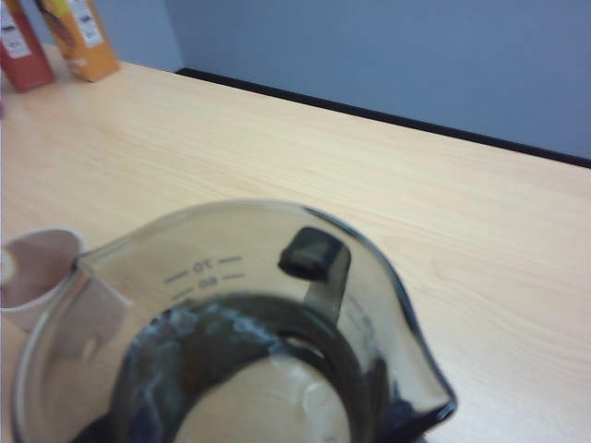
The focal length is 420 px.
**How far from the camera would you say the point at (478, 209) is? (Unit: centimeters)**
Roughly 42.1 cm.

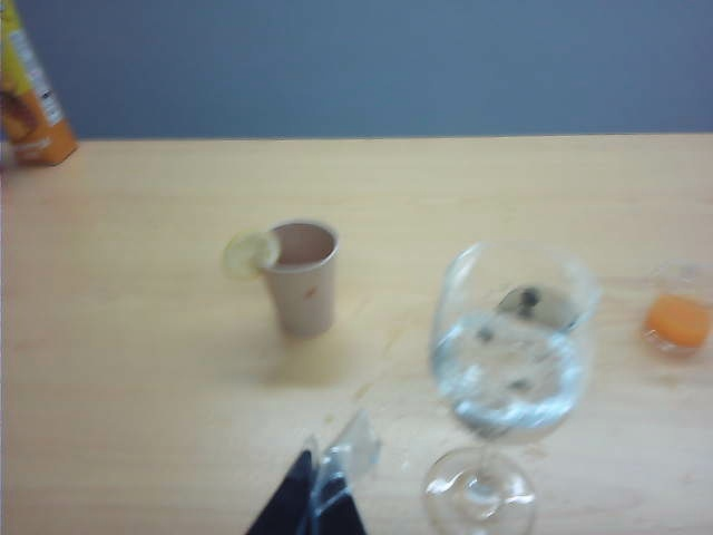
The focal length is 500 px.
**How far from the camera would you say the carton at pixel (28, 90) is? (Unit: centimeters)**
Roughly 71.1 cm.

